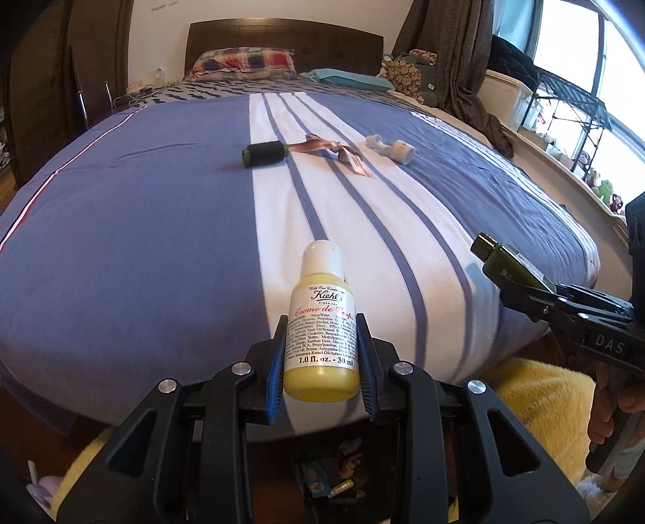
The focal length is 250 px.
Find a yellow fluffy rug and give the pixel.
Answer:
(535, 403)

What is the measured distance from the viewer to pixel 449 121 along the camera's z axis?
1.036 metres

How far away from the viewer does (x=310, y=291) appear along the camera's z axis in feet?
0.354

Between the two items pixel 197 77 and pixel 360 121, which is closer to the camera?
pixel 360 121

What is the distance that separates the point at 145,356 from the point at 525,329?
354mm

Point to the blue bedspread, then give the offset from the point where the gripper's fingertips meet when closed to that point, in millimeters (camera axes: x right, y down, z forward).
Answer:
(141, 242), offset (-147, -49, 31)

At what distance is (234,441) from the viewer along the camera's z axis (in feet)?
0.150

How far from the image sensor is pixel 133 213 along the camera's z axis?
0.603 ft

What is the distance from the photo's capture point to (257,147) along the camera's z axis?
0.258 m

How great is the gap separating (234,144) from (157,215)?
0.185 m

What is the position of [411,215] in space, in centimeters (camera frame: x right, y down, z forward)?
(8.5, -4.4, 22.8)

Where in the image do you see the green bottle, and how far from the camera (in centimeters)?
(503,262), 14.5 centimeters

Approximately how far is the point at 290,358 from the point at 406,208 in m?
0.196

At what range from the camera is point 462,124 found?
1023mm

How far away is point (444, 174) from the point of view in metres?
0.332

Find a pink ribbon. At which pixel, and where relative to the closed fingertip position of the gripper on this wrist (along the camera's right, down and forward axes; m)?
(343, 153), offset (0.026, -0.169, 0.163)

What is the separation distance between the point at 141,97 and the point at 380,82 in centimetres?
156.9

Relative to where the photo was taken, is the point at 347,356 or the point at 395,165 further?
the point at 395,165

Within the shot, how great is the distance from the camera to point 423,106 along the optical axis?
3.988 feet

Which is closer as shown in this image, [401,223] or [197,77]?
[401,223]

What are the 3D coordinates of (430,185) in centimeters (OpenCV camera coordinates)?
(13.9, -9.7, 29.2)

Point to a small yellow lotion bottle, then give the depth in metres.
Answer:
(322,298), 0.104 metres
